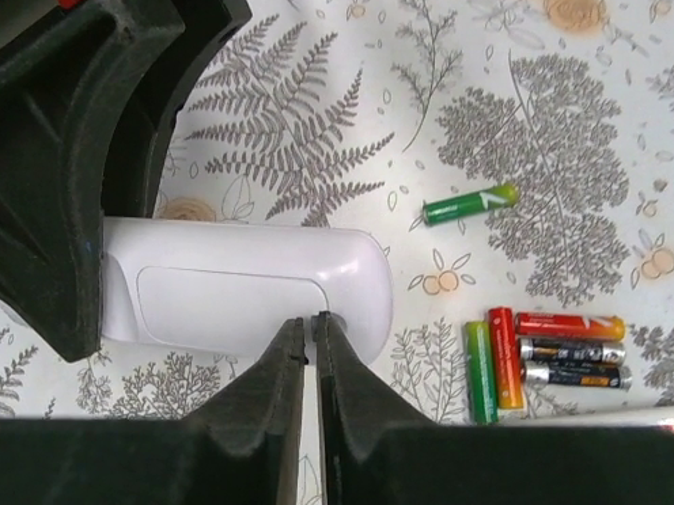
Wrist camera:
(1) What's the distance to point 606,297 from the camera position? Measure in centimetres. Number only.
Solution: 24.1
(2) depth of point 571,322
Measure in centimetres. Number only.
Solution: 23.0
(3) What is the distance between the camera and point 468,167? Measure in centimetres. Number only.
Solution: 26.7
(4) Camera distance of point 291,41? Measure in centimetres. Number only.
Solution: 30.0
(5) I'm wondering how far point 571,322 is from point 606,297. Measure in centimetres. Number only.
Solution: 2.5
